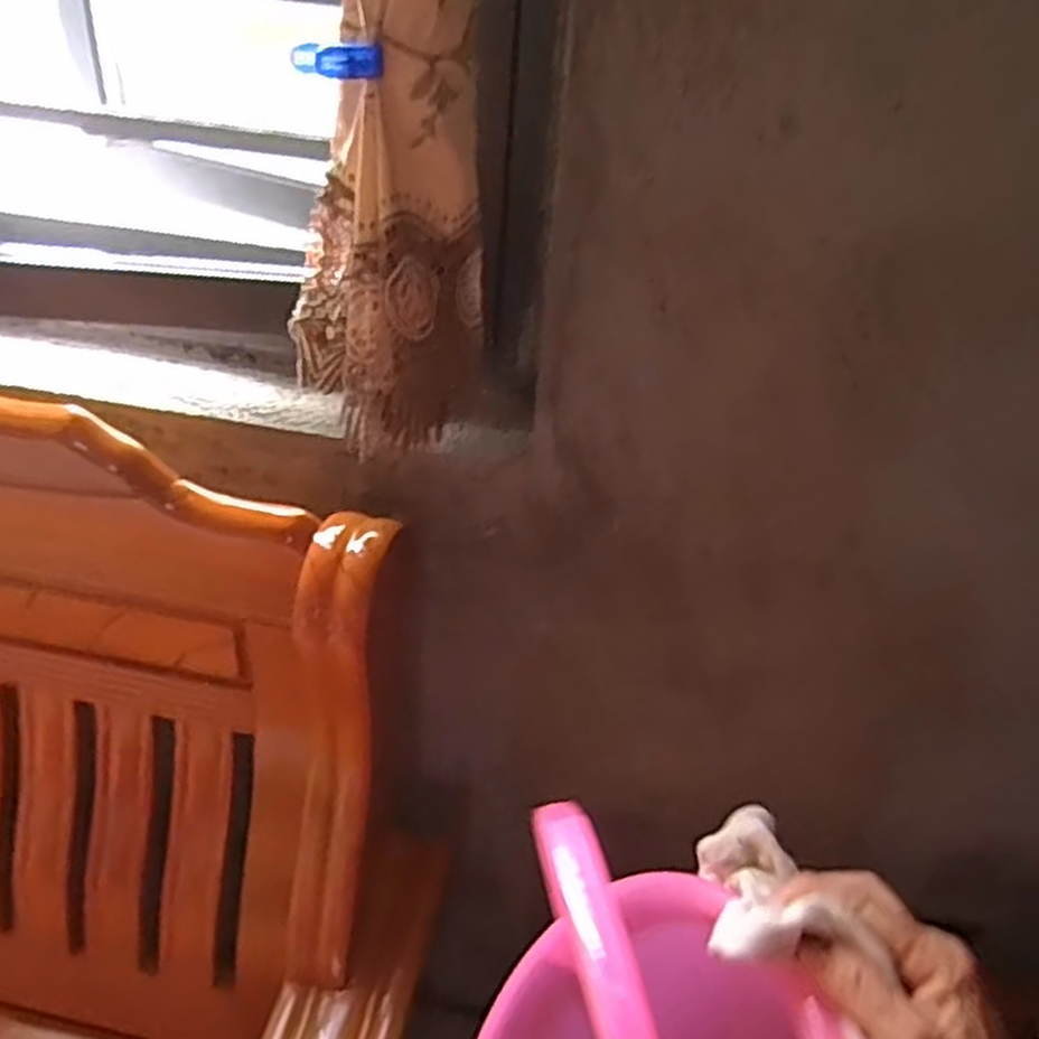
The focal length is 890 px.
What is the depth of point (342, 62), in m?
0.515
